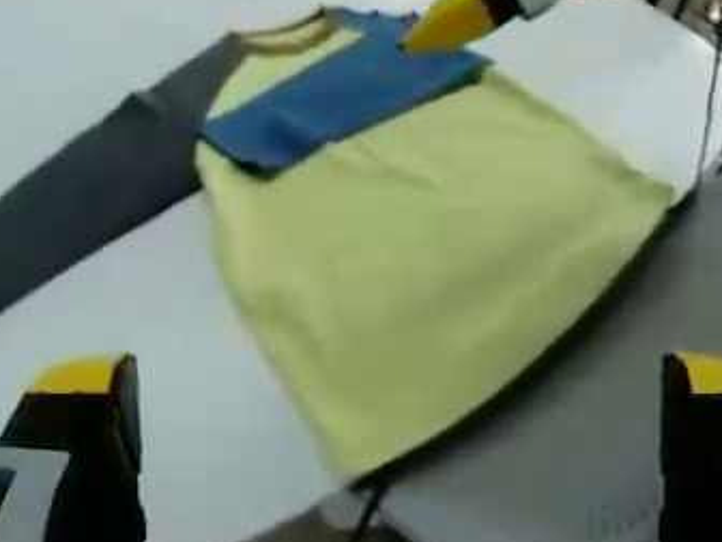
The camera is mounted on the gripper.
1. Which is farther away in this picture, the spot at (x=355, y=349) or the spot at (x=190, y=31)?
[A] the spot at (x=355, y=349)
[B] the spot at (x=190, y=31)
B
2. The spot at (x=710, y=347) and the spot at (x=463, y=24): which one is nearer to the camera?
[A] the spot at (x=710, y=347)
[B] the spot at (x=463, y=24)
B
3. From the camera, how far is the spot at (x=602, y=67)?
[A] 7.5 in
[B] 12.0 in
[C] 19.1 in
C
